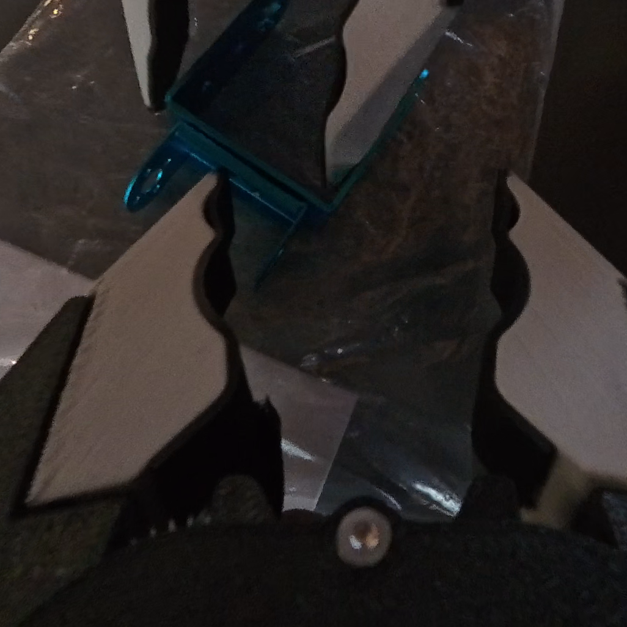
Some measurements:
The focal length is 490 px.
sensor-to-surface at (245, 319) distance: 154 mm
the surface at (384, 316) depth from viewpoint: 160 mm
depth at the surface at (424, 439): 158 mm
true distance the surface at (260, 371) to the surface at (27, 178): 88 mm
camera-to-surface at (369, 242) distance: 161 mm
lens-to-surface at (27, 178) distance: 149 mm
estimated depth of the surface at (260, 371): 154 mm
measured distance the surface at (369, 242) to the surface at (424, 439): 63 mm
